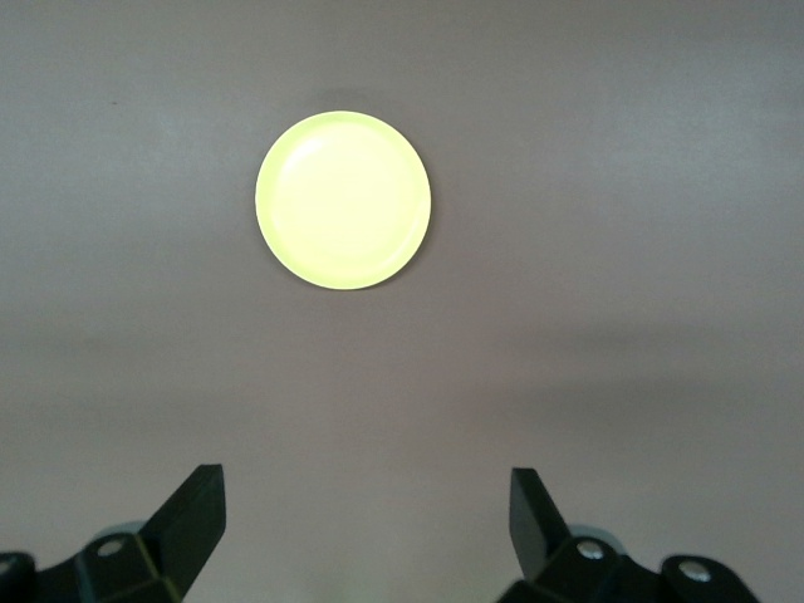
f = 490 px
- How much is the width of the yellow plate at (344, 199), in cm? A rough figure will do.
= 19
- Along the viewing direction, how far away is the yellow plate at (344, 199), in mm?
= 520
